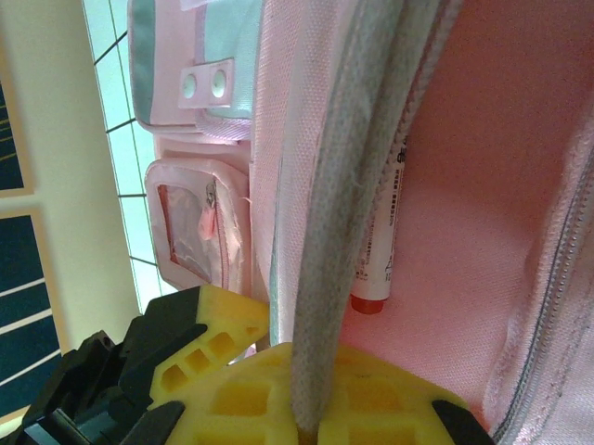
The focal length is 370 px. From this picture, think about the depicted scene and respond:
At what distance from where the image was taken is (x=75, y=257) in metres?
0.612

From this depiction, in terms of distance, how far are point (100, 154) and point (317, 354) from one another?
66.0 centimetres

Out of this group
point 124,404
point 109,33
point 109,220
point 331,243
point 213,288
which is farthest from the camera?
point 109,220

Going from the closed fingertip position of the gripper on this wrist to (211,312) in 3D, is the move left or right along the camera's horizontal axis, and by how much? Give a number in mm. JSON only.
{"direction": "left", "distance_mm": 41}

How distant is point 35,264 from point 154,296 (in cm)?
20.8

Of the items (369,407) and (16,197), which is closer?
(369,407)

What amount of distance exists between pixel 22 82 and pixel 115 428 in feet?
1.994

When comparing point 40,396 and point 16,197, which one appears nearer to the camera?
point 40,396

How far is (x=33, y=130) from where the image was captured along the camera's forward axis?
564 millimetres

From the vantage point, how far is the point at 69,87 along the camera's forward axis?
1.923 feet

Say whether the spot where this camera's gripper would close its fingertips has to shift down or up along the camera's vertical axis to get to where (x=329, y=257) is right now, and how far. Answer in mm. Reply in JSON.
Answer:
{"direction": "up", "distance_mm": 29}

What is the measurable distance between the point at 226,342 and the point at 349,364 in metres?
0.101

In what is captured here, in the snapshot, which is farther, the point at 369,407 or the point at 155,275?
the point at 155,275

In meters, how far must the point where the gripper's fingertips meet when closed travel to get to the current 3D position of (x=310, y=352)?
0.032

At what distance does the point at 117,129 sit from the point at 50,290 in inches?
11.52

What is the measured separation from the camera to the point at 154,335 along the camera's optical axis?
0.532ft

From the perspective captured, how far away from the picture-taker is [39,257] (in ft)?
1.908

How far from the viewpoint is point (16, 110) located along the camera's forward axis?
549mm

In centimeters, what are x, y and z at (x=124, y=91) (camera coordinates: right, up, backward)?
(-22.8, 17.9, -48.2)

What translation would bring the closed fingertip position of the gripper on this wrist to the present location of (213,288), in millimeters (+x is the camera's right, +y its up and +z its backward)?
(-43, 3, -88)

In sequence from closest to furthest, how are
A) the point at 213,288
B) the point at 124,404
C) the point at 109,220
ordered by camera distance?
the point at 124,404, the point at 213,288, the point at 109,220

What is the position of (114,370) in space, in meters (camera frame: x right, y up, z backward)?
(-0.085, -0.067, -0.170)

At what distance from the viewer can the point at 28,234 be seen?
1.868ft

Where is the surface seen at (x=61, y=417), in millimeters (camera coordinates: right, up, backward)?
(-96, -78, -149)

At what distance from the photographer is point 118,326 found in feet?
2.175

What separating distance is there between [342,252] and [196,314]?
4.73 inches

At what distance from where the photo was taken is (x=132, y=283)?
0.670m
